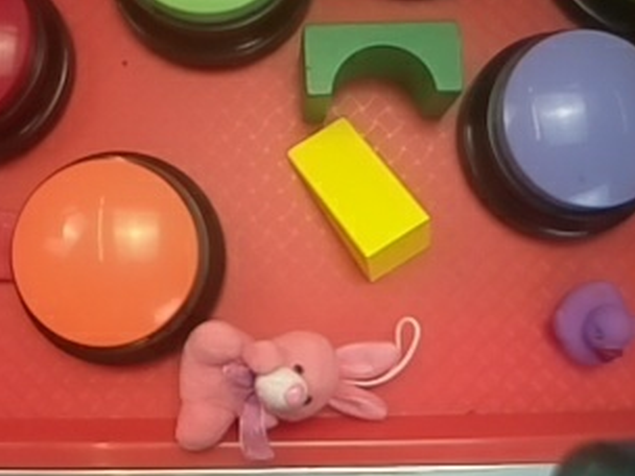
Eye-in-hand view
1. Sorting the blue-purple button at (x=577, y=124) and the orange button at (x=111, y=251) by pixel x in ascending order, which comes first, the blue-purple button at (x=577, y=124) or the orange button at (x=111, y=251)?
the orange button
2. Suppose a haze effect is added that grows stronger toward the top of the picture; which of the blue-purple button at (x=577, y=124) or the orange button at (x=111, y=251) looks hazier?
the blue-purple button
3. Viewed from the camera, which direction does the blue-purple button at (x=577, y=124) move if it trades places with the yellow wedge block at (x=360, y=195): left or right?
left
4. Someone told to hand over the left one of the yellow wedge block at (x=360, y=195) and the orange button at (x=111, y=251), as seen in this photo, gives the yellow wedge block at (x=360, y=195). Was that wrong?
yes
